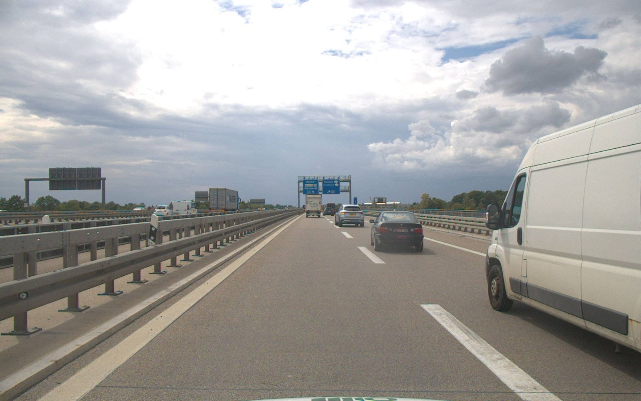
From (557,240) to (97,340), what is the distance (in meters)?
5.23

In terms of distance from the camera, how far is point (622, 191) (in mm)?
4931

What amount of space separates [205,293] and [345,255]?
304 inches

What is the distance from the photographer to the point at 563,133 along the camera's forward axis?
635 centimetres

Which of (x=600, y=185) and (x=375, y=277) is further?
(x=375, y=277)

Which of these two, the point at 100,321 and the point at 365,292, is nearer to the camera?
the point at 100,321

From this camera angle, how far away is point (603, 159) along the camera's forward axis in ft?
17.4

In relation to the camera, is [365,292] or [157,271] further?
[157,271]

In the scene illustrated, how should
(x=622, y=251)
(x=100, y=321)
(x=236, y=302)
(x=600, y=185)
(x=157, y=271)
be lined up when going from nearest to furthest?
(x=622, y=251), (x=600, y=185), (x=100, y=321), (x=236, y=302), (x=157, y=271)

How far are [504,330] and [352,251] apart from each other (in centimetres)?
1160

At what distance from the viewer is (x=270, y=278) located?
11291 mm

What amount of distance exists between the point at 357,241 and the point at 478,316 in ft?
51.5

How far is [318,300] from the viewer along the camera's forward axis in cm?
881

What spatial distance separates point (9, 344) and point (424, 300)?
5844 millimetres

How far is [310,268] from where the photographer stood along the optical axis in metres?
13.2

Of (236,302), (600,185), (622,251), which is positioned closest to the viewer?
(622,251)

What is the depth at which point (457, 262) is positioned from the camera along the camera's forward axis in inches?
578

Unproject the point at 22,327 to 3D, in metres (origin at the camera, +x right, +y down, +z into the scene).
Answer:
(-3.33, 1.36, 5.91)

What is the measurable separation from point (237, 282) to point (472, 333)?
545cm

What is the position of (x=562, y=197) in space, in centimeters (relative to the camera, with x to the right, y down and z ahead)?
(269, 1, 613)

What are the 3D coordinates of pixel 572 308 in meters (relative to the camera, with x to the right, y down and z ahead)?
(2.67, 1.14, 5.83)

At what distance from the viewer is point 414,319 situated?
23.9 ft

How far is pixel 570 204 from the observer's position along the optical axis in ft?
19.4
